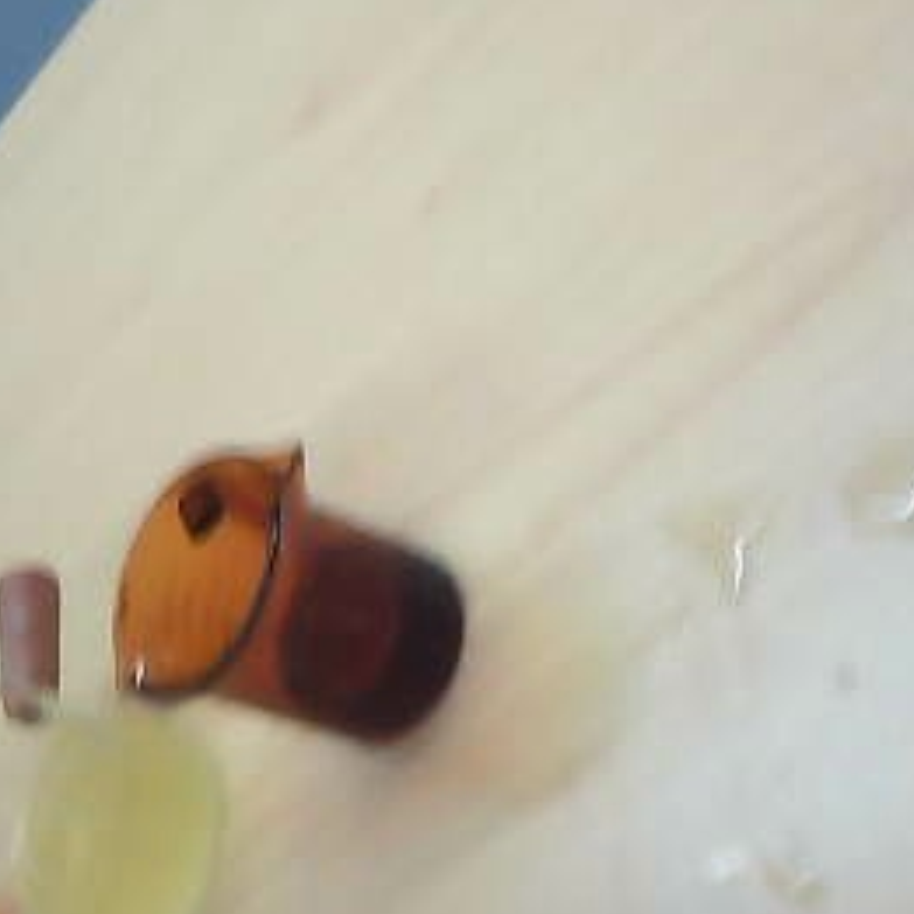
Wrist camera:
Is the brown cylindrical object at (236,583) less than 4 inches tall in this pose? Yep.
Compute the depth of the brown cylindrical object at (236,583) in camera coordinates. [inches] Approximately 14.0 inches.
